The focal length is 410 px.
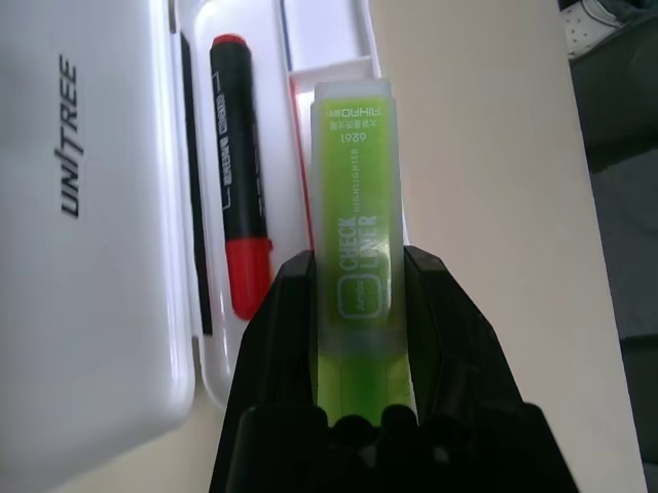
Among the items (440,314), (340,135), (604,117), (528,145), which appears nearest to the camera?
(440,314)

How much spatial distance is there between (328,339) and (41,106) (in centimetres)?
11.0

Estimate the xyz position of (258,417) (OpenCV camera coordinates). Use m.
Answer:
(-0.011, 0.026, 0.062)

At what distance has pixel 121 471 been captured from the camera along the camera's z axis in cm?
16.6

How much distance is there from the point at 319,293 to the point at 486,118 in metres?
0.119

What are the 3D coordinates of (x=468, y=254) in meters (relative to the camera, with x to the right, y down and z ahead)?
(0.057, 0.003, 0.166)

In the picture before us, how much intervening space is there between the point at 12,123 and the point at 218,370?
109mm

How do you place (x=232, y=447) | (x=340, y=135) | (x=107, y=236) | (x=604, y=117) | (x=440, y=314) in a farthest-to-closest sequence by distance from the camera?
(x=604, y=117), (x=107, y=236), (x=340, y=135), (x=440, y=314), (x=232, y=447)

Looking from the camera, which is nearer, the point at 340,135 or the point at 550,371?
the point at 340,135

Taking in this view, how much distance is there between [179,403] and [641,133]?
36.7 cm

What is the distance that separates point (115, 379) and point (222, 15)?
0.545ft

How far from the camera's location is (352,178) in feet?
0.348

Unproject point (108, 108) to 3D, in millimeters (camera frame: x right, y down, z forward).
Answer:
(-80, -51, 146)

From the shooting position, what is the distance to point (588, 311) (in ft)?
0.514

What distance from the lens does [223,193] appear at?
0.167 meters

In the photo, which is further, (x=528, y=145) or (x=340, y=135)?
(x=528, y=145)

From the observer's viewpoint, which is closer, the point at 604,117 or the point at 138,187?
the point at 138,187

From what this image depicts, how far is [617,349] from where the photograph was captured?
153mm

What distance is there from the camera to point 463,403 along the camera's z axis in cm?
7.2

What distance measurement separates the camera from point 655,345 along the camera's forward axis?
296mm

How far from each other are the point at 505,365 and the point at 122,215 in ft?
0.431

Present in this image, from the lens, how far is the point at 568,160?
0.166 m

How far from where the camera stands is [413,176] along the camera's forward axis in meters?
0.174
